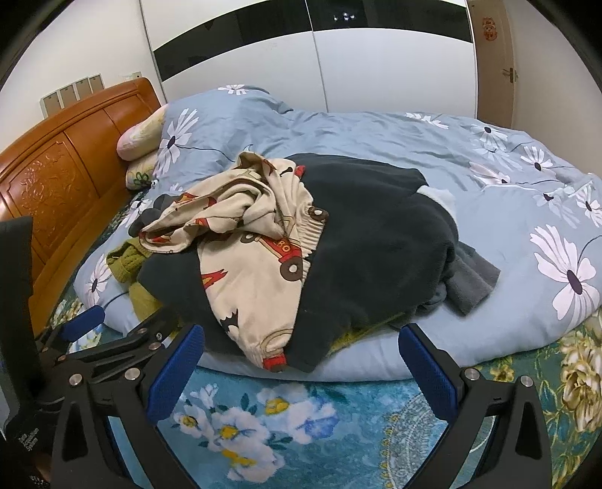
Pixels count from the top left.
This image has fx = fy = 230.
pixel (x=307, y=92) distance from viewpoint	115 cm
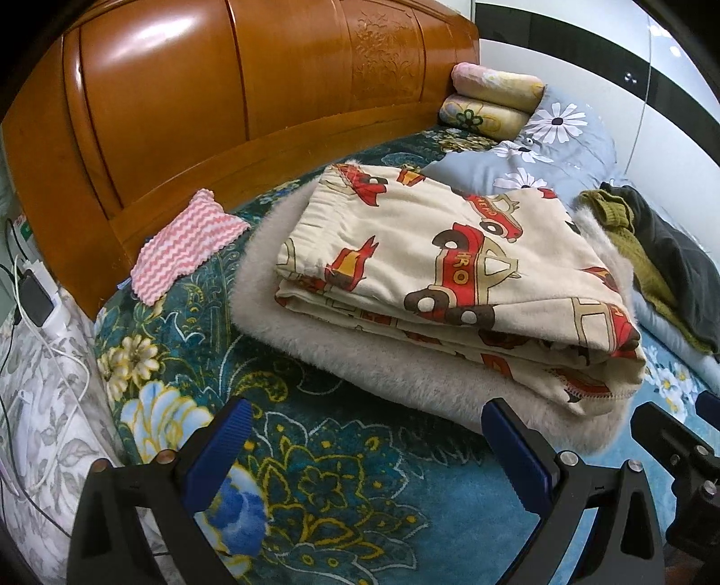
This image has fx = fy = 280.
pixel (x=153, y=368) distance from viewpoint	25 cm
